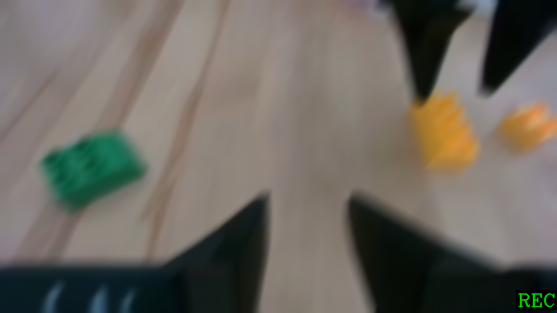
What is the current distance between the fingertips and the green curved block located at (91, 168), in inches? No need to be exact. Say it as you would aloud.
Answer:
Five inches.
